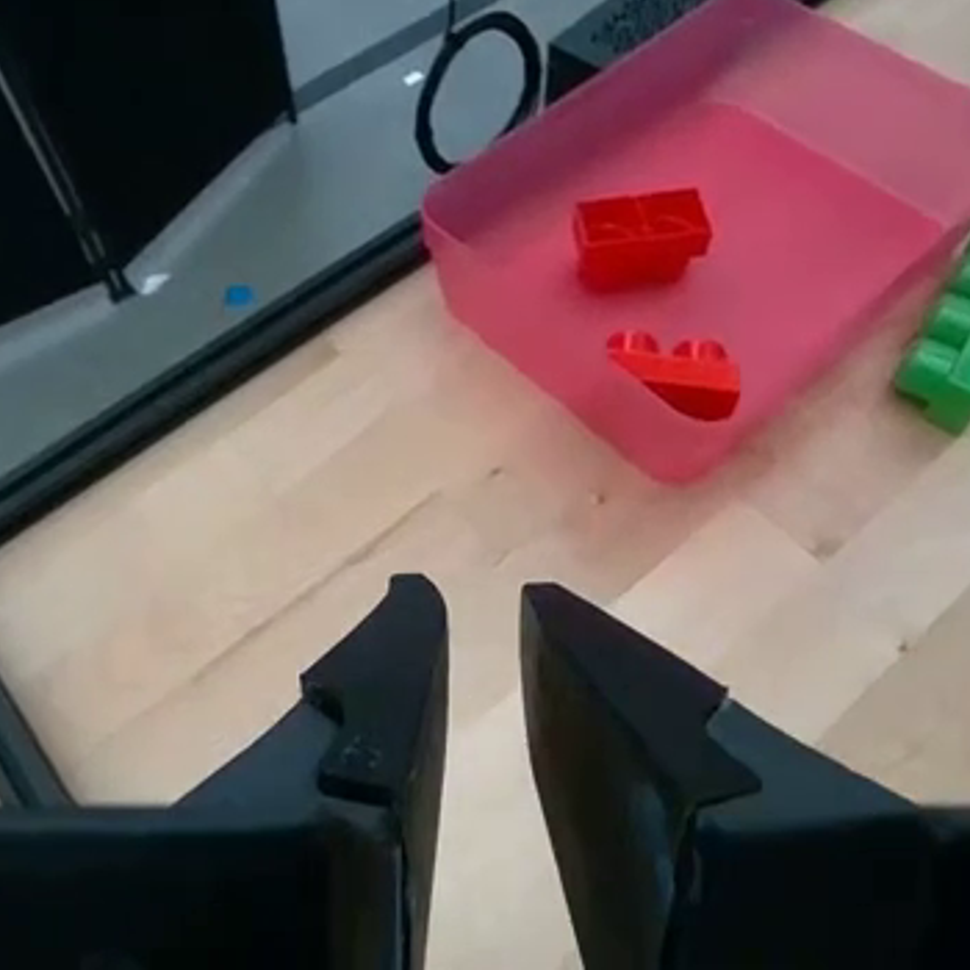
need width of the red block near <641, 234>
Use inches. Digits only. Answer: 1.8
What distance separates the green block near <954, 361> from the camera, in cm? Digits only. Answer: 40.6
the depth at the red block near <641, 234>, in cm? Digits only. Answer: 45.5
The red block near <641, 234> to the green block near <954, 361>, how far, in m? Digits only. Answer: 0.156
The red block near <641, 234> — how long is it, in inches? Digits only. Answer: 2.6
